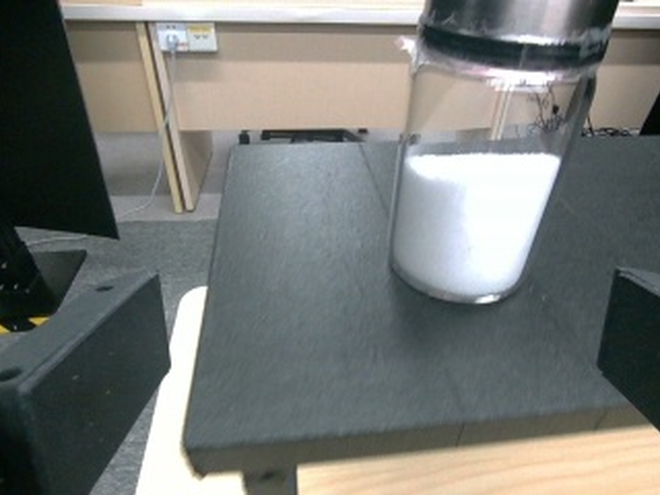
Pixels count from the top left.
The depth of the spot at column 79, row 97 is 44 in.
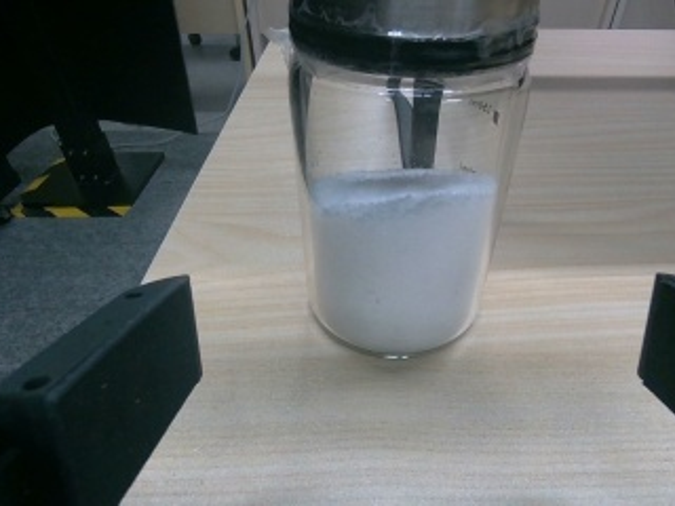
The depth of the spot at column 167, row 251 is 8 in.
